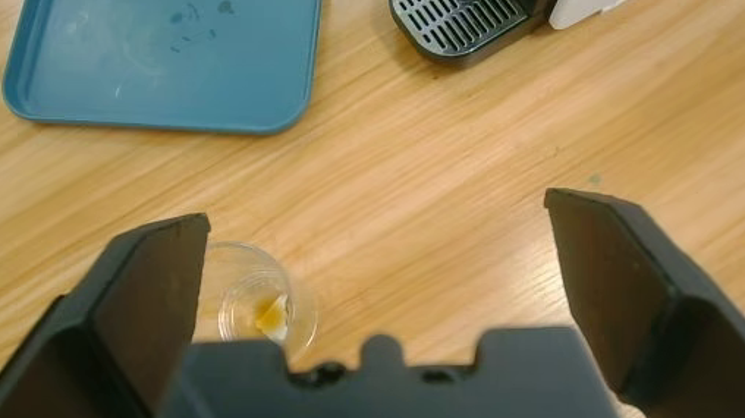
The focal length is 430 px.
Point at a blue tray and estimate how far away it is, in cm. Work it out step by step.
Position in the image: (153, 27)
Edge pixels: (21, 18), (317, 34)
Size in the image = sqrt((317 - 21)**2 + (34 - 18)**2) = 296 px
Physical size ~ 24.1 cm
Depth = focal length * physical size / size in the image = 430 * 24.1 / 296 = 35.0 cm
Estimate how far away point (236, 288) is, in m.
0.302
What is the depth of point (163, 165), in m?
0.321
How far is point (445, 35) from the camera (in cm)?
30.2
